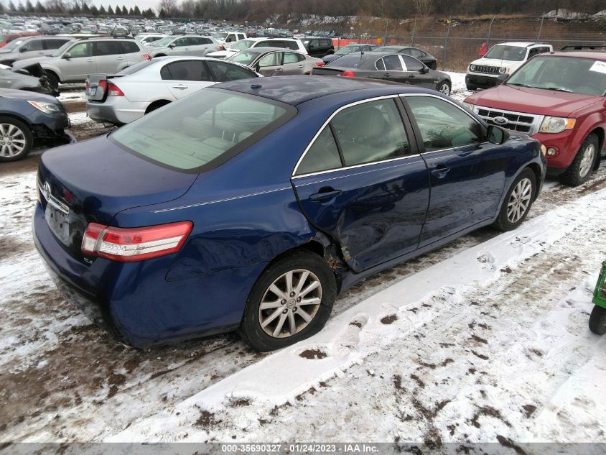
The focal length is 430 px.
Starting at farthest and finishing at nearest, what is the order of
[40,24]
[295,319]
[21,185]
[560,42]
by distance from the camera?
[40,24] > [560,42] > [21,185] > [295,319]

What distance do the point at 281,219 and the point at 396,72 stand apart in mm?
10671

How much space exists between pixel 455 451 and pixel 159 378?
1.69 meters

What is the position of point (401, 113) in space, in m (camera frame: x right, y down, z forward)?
(0.77, -0.89, 3.37)

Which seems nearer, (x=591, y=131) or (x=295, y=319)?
(x=295, y=319)

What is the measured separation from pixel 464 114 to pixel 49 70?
49.0ft

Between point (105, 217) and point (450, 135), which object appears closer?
point (105, 217)

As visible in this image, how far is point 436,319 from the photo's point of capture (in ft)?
10.4

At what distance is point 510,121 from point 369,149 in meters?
4.21

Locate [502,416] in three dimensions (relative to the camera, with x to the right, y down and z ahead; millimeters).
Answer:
(1097, 1039, 2372)

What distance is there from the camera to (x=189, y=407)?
234 cm

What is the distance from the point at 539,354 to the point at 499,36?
36821 mm

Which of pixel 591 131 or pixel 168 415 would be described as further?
pixel 591 131

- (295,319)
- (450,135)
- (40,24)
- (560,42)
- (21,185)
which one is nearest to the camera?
(295,319)

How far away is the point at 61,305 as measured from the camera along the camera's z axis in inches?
126

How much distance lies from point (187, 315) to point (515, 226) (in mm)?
3862

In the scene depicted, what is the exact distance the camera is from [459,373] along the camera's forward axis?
2669mm

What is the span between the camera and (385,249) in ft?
10.8

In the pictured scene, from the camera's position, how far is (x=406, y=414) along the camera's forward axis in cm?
237

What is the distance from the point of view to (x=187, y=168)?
249 cm

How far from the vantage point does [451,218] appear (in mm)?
3807

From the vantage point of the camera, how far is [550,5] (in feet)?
163

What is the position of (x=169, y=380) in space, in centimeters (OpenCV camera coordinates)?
(-79, 91, 255)
